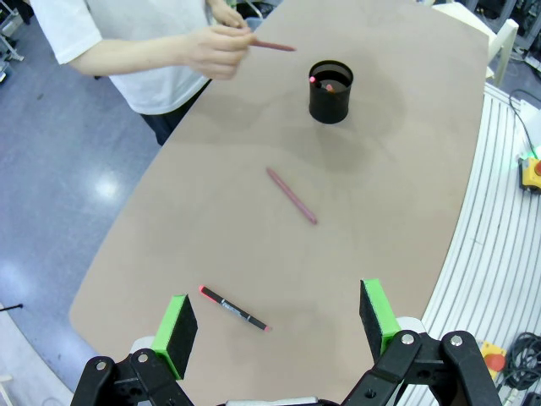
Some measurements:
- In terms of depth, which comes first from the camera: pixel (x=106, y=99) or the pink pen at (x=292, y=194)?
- The pink pen at (x=292, y=194).
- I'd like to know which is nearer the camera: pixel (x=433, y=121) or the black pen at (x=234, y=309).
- The black pen at (x=234, y=309).
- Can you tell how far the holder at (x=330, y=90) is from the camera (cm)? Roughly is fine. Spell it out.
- Fifty-six centimetres.
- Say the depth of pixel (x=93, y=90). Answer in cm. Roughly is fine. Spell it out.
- Two hundred seven centimetres.
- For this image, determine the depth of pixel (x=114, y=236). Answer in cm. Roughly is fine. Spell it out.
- Fifty-eight centimetres.
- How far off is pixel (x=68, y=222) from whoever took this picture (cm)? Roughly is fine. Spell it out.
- One hundred seventy-two centimetres.
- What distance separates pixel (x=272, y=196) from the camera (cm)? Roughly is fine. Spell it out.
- Fifty-seven centimetres.
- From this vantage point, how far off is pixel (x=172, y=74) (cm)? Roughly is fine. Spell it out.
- Seventy-two centimetres.
